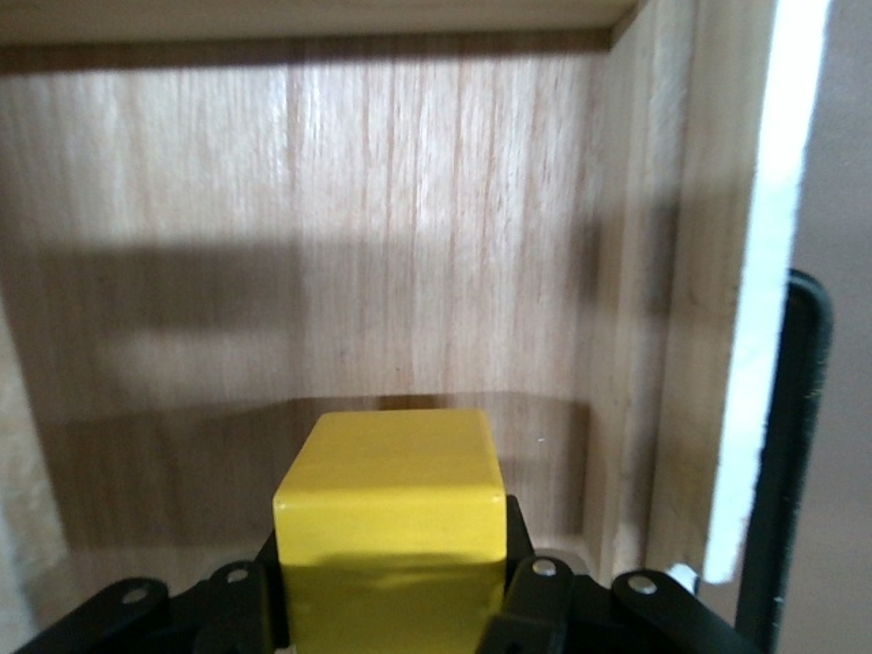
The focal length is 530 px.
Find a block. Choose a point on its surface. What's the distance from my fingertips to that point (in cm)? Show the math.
Where the fingertips would meet: pixel (404, 521), depth ~ 16.4 cm
Block: pixel (388, 504), depth ~ 11.1 cm
Ahead = object depth - fingertip depth = 11.1 - 16.4 = -5.3 cm
Right of the fingertips ~ 0.0 cm
Down from the fingertips ~ -2.3 cm
Distance = sqrt(ahead**2 + right**2 + down**2) = sqrt((-5.3)**2 + 0.0**2 + (-2.3)**2) = 5.8 cm
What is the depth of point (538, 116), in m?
0.16
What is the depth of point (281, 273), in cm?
16.8
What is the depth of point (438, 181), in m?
0.16
